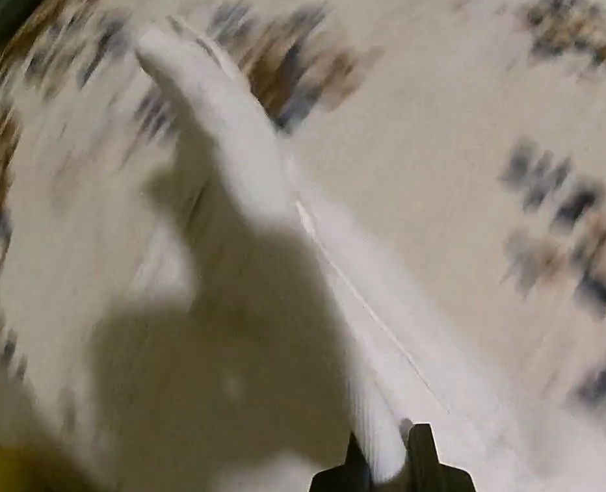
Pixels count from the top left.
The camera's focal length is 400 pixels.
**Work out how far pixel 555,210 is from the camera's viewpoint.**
10.5 inches

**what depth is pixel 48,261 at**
12.4 inches

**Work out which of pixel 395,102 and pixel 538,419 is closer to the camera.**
pixel 538,419

